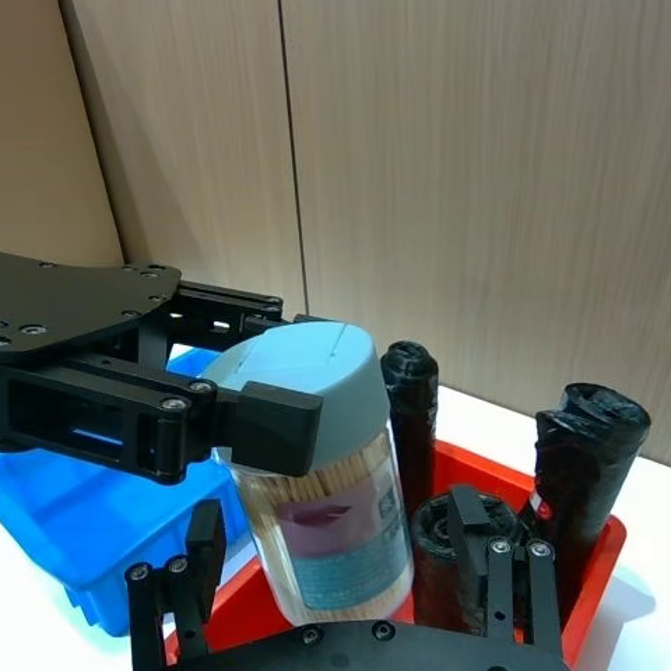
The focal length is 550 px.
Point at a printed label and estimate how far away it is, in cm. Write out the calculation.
Pixel: (345, 538)
Edges: (290, 555), (402, 523)
Size in the image = √((402 - 290)² + (555 - 523)²) = 116 px
Physical size ≈ 3.3 cm
Depth = focal length × physical size / size in the image = 550 × 3.3 / 116 = 15.6 cm
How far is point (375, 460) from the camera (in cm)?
14.3
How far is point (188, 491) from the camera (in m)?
0.488
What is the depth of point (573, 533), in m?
0.314
